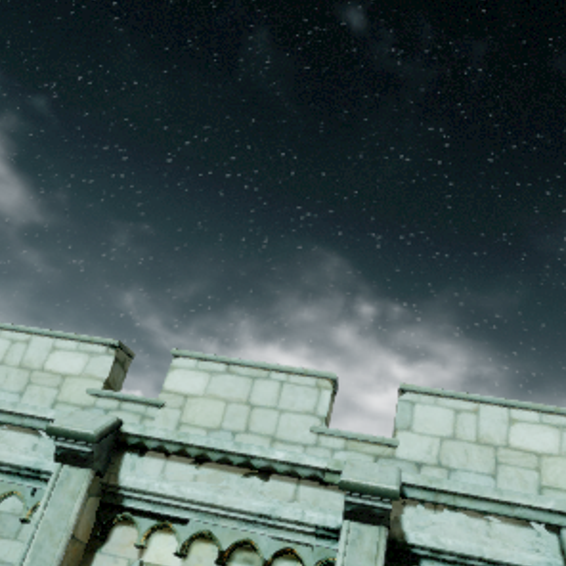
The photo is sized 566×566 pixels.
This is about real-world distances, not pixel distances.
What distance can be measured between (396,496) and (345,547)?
2.73 feet

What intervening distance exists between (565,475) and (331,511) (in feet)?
9.34

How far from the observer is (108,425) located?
296 inches

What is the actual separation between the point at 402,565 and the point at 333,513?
0.99m

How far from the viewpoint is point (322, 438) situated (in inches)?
303

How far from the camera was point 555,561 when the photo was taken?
6550 mm

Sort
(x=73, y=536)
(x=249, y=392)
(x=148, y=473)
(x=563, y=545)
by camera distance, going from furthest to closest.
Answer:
(x=249, y=392) → (x=148, y=473) → (x=73, y=536) → (x=563, y=545)

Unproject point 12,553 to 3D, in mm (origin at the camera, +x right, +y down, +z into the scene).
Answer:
(-3427, 3465, 7379)

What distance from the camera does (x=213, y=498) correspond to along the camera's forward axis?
288 inches

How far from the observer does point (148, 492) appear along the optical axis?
746cm

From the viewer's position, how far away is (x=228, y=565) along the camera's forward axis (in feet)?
23.3

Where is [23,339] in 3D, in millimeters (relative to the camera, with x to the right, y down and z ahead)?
(-3851, 903, 9048)

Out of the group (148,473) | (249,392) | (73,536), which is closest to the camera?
(73,536)

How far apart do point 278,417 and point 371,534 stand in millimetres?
1985

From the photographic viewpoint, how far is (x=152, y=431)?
781 centimetres

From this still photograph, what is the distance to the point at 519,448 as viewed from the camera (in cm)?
741

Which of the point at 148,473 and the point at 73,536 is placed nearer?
the point at 73,536

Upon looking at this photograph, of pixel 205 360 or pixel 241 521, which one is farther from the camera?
pixel 205 360

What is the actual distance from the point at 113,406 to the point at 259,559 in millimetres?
2859

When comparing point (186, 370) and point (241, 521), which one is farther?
point (186, 370)

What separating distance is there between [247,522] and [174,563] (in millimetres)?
1014

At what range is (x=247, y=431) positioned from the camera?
25.8 ft

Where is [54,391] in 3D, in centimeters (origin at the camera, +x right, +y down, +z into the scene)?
(-322, 158, 849)
